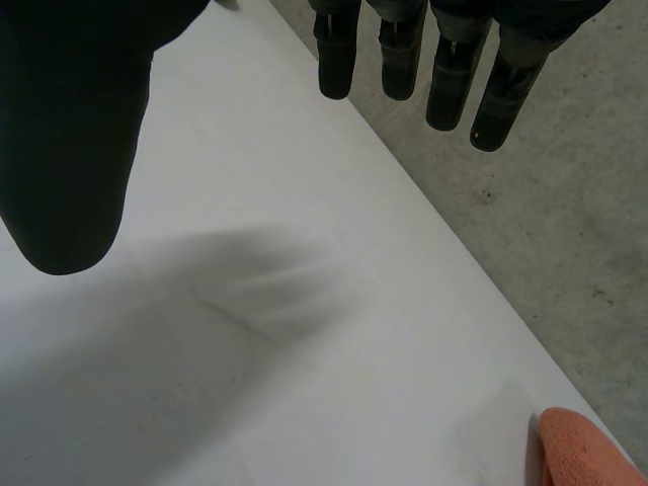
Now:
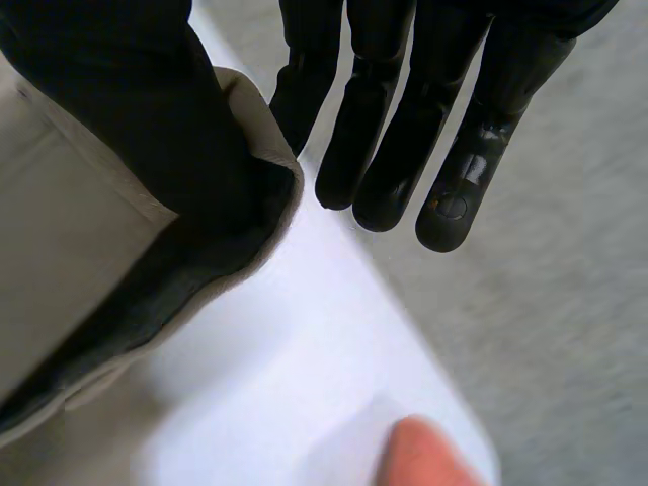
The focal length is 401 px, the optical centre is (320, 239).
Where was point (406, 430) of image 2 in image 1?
[558, 420]
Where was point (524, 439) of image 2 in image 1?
out of view
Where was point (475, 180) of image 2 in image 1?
moved
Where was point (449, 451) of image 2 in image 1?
[615, 449]
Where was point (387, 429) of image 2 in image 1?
[526, 422]
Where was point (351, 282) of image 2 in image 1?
[456, 264]
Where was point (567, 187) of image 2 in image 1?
out of view
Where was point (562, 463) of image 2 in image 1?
out of view
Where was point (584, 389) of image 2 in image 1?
out of view
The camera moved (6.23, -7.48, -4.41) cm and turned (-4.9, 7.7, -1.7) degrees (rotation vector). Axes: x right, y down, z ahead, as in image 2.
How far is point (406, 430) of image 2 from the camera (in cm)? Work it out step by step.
Match in image 1: (558, 420)
Lens distortion: small
Without the rotation = (558, 420) rotated by (4.9, -7.7, 1.7) degrees = (479, 376)
Shift in x = 479 - 406 = 73 px
Pixels from centre = 479 - 320 = 159 px
Depth = (focal length · move right - pixels from centre · move ahead) / shift = (401 · 6.23 - 159 · (-4.41)) / 73 = (2498.23 - (-701.19)) / 73 = 3199.42 / 73 = 43.8 cm
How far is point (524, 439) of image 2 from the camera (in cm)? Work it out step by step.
Match in image 1: out of view, so can't triangulate
Depth by eye ≈ 64.7 cm
